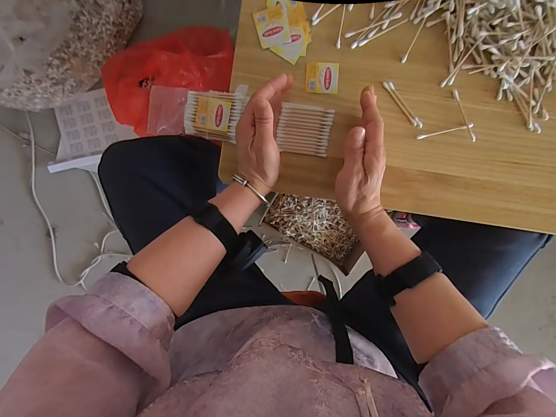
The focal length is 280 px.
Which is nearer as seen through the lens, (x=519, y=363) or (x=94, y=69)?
(x=519, y=363)

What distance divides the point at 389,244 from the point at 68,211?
3.347ft

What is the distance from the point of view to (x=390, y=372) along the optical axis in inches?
14.02

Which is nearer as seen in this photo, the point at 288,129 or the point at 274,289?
the point at 288,129

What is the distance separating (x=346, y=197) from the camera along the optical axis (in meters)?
0.324

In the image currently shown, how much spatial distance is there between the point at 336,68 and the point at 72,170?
3.081 ft

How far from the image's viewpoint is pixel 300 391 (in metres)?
0.208

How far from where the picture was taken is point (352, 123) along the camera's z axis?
1.258 feet

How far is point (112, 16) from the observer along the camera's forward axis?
2.532 ft

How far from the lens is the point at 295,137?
0.390 meters

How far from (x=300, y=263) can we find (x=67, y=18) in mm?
944

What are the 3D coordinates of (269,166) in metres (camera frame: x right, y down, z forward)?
(-0.009, -0.048, 0.326)

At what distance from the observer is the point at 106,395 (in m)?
0.205

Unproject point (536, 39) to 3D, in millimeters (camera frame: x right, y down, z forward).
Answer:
(319, -209, 348)

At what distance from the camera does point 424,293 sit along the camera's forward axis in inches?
11.20

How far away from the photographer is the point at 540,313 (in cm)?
89.9

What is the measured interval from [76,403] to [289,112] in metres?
0.359

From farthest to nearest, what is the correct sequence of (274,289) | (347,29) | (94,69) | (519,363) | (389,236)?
1. (94,69)
2. (274,289)
3. (347,29)
4. (389,236)
5. (519,363)

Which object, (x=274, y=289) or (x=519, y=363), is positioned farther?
(x=274, y=289)

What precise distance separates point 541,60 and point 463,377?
0.388 metres

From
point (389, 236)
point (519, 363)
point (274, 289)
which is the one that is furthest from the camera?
point (274, 289)

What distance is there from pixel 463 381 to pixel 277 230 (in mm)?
669

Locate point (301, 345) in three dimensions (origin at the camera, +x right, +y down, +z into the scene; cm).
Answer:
(2.6, 15.1, 31.3)
